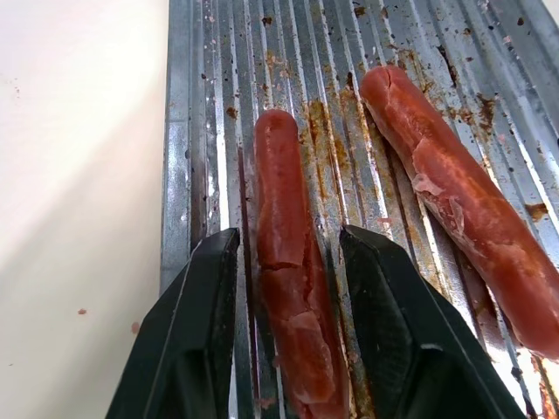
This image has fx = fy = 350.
Estimate the camera's range to the sausage at pixel (288, 263). I need it in meters.

0.090

Which of pixel (242, 277) or pixel (336, 44) is the shorter distance from the camera?

pixel (242, 277)

Give me the depth of the tray at pixel (193, 175). I need it in meters.

0.115

Which is closer to where the photo was taken from, pixel (179, 319) or pixel (243, 99)?

pixel (179, 319)

how far away is pixel (247, 202) from the tray at pixel (193, 175)
I need it in meters.

0.021

Estimate the camera's range to pixel (223, 232). I need it in meters.

0.095

Looking at this photo, what's the depth of pixel (247, 202), in meters?

0.112

